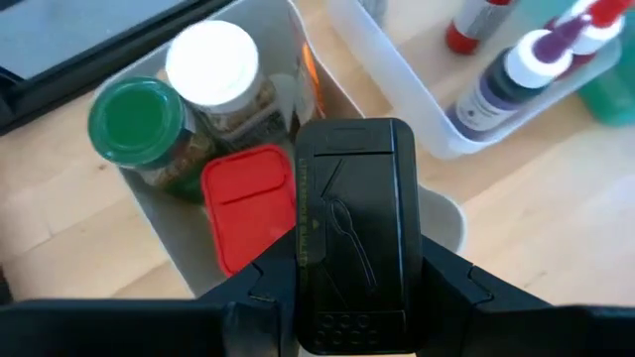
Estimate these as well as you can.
Distance between the surface at (166, 277) and the surface at (103, 169) please
In meters, please.
Answer:
0.103 metres
Tell me how far into the scene the surface at (166, 277) sits, measured from the camera. In meters, please.
Answer:
0.240 metres
How far is the surface at (274, 74) from me, looking through this camera (meters)?
Answer:
0.260 metres
The surface at (181, 193) is how far from the camera (meters)?
Answer:
0.187 metres
How far from the camera would you say the surface at (111, 199) is (meters)?
Answer:
0.252 metres
Checking: how far is the surface at (103, 169) from my camera right now (meters)?
Answer:
0.257 metres
Let me know the depth of the surface at (433, 212). In meters, please.
Answer:
0.179 metres
Work out how far the surface at (540, 264) is from the camera's viewpoint. In meters, please.
Answer:
0.239 metres
